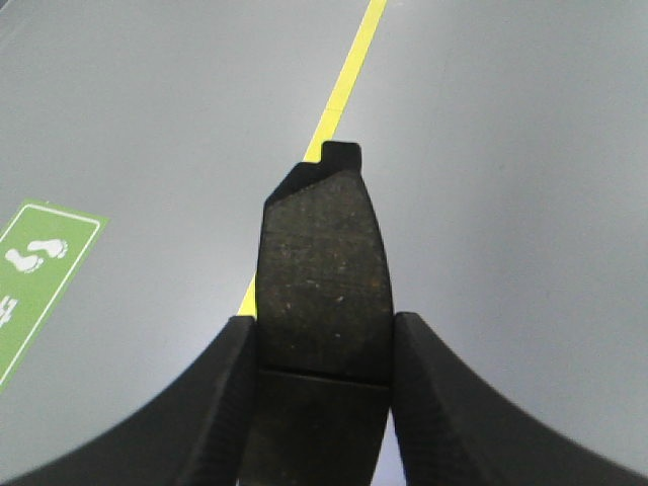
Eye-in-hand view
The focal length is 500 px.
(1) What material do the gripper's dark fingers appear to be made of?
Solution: Black plastic or rubber.
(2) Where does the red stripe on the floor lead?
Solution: The stripe is yellow, not red.
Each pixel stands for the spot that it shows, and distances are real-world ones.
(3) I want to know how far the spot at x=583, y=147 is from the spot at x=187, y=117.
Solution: They're about 3.7 feet apart.
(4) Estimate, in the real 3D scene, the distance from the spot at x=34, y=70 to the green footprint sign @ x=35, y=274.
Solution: About 2.8 feet apart.
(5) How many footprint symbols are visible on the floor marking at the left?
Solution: There are two footprint symbols.
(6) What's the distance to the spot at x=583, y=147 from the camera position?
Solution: Depth: 4.3 feet.
